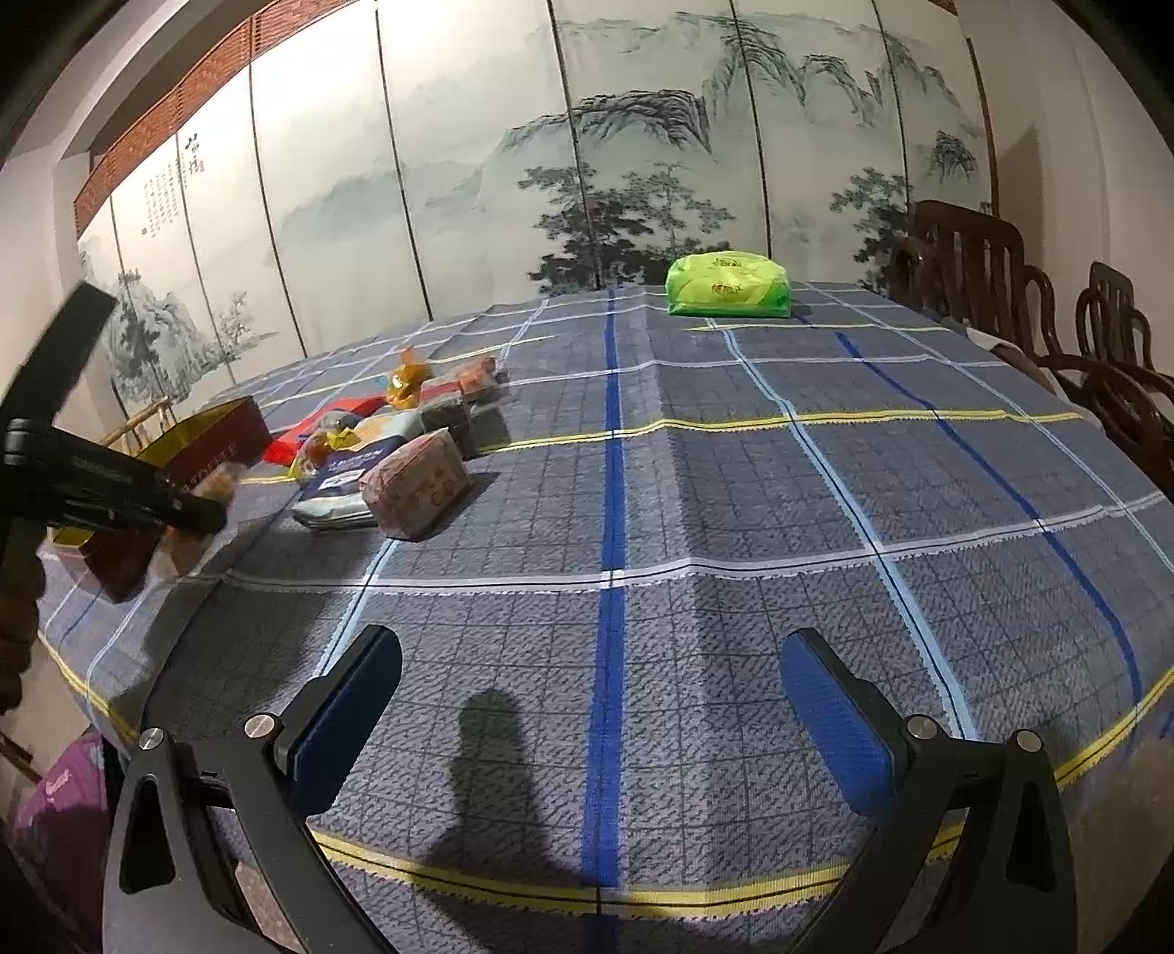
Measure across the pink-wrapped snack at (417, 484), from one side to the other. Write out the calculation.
True span: about 3.7 cm
Edges: (395, 451), (439, 517)
Span in the image = sqrt((439 - 395)^2 + (517 - 451)^2) = 79 px
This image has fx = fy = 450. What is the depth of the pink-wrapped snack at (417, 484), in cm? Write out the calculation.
Distance from the camera = focal length * true span / span in the image = 450 * 3.7 / 79 = 21.1 cm
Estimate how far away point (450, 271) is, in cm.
110.7
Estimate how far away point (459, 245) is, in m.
1.061
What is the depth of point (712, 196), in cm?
97.0
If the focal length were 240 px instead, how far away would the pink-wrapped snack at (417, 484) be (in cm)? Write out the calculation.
Distance from the camera = focal length * true span / span in the image = 240 * 3.7 / 79 = 11.2 cm
